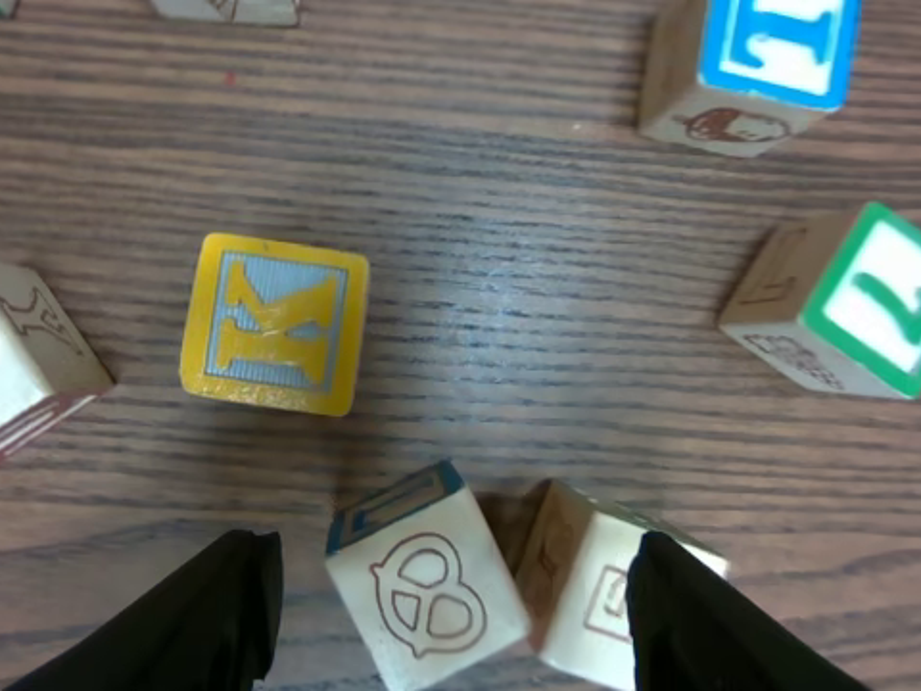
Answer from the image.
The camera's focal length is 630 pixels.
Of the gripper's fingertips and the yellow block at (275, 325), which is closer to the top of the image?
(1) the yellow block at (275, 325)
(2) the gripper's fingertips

1

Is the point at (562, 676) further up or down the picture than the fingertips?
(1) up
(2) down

2

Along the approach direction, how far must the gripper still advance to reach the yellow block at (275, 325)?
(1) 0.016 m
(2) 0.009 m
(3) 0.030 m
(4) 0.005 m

3

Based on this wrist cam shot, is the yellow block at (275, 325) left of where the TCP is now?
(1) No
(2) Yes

2

